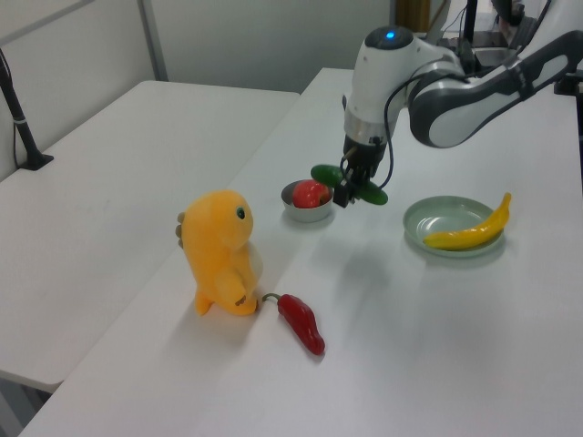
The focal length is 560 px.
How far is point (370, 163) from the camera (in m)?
0.98
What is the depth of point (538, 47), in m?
0.77
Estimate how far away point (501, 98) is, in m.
0.79
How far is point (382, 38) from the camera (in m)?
0.83
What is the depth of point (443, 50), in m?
0.88
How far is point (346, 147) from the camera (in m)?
0.98
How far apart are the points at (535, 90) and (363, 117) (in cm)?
25.7
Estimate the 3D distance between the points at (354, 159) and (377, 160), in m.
0.04
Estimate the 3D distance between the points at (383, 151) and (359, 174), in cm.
6.5
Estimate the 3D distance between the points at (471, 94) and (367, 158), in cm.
22.9
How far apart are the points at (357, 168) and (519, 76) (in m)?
0.32
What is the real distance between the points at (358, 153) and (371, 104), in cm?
10.8
